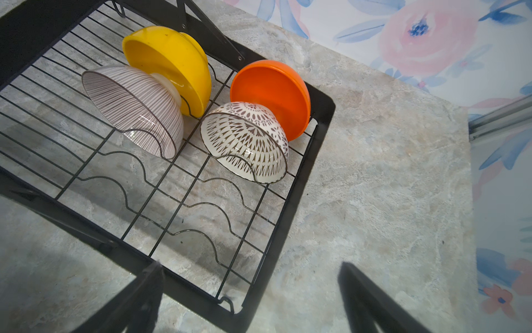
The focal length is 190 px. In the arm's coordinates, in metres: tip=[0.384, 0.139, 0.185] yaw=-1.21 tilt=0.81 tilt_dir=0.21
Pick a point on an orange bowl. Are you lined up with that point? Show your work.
Orange bowl: at (266, 83)
Spot straight below the gripper: (230, 249)
Offset right in the image ≈ 0.035 m
Offset up in the image ≈ 0.184 m
Image right, in the arm's axes = (cos(yaw), sin(yaw)) = (cos(-1.21), sin(-1.21)) = (0.353, -0.936)
Image up, in the arm's axes = (-sin(yaw), cos(yaw)) = (0.936, 0.353)
Move = offset right * image right + offset up * image up = 0.035 * (0.353, -0.936) + 0.184 * (0.936, 0.353) = (0.185, 0.032) m
Target = tip + move = (0.384, 0.139) + (0.185, 0.032) = (0.569, 0.171) m
Distance to move = sqrt(0.185^2 + 0.032^2) = 0.188 m
Lined up (within 0.02 m)? 0.188 >= 0.02, so no
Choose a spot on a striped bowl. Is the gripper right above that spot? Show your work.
Striped bowl: at (132, 91)
Spot straight below the gripper: (230, 249)
Offset right in the image ≈ -0.099 m
Offset up in the image ≈ 0.134 m
Image right, in the arm's axes = (cos(yaw), sin(yaw)) = (cos(-1.21), sin(-1.21)) = (0.353, -0.936)
Image up, in the arm's axes = (-sin(yaw), cos(yaw)) = (0.936, 0.353)
Move = offset right * image right + offset up * image up = -0.099 * (0.353, -0.936) + 0.134 * (0.936, 0.353) = (0.090, 0.140) m
Target = tip + move = (0.384, 0.139) + (0.090, 0.140) = (0.474, 0.279) m
Distance to move = sqrt(0.090^2 + 0.140^2) = 0.166 m
Lined up (within 0.02 m)? 0.166 >= 0.02, so no
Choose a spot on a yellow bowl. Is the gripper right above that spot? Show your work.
Yellow bowl: at (163, 51)
Spot straight below the gripper: (230, 249)
Offset right in the image ≈ -0.079 m
Offset up in the image ≈ 0.185 m
Image right, in the arm's axes = (cos(yaw), sin(yaw)) = (cos(-1.21), sin(-1.21)) = (0.353, -0.936)
Image up, in the arm's axes = (-sin(yaw), cos(yaw)) = (0.936, 0.353)
Move = offset right * image right + offset up * image up = -0.079 * (0.353, -0.936) + 0.185 * (0.936, 0.353) = (0.145, 0.139) m
Target = tip + move = (0.384, 0.139) + (0.145, 0.139) = (0.529, 0.278) m
Distance to move = sqrt(0.145^2 + 0.139^2) = 0.201 m
Lined up (within 0.02 m)? 0.201 >= 0.02, so no
